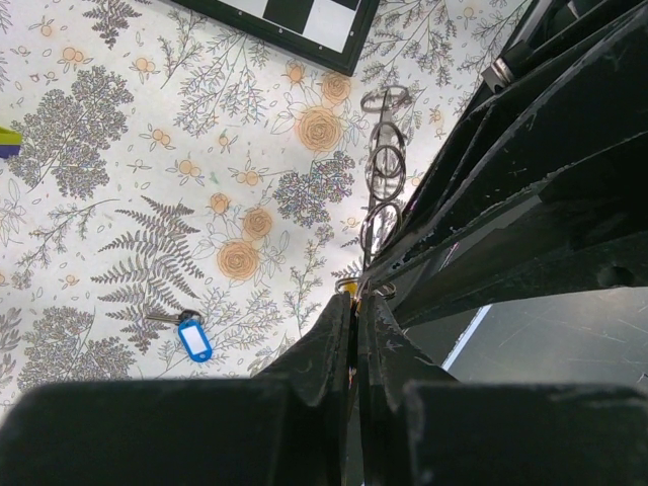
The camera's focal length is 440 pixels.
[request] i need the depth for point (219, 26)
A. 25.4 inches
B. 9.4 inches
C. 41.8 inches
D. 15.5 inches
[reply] D
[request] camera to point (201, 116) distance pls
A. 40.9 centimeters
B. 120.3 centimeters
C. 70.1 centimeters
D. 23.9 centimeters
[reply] A
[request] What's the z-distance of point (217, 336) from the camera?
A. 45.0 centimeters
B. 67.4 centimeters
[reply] A
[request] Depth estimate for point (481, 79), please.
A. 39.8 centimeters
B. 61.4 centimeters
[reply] A
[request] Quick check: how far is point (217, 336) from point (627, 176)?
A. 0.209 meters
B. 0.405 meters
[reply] B
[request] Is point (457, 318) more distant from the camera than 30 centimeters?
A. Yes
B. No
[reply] A
